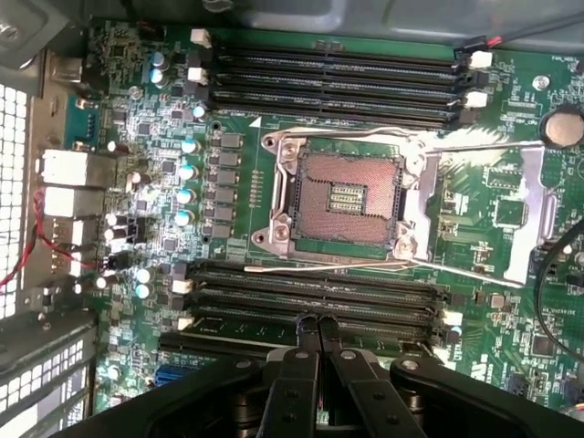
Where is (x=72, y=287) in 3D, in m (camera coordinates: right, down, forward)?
(-0.130, 0.038, 0.211)

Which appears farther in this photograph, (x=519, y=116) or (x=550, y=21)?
(x=519, y=116)

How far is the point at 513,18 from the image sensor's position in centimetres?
16.9

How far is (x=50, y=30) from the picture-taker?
0.158 metres

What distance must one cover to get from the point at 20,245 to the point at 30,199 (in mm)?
24

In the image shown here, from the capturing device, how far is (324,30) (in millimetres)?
200

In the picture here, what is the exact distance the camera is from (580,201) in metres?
0.197

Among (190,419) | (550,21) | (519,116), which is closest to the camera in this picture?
(190,419)

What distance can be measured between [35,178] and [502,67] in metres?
0.257

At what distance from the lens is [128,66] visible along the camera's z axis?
0.691ft

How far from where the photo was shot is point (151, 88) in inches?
8.28

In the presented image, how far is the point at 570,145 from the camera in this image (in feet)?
0.628

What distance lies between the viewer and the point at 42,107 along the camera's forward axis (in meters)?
0.184

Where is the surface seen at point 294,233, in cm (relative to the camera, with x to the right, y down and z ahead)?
(0.2, 0.6, 20.6)

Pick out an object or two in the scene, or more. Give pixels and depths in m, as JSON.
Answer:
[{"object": "open processor socket", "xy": [345, 195], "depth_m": 0.204}]

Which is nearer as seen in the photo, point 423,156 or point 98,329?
point 423,156

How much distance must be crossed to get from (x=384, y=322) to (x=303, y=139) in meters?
0.114
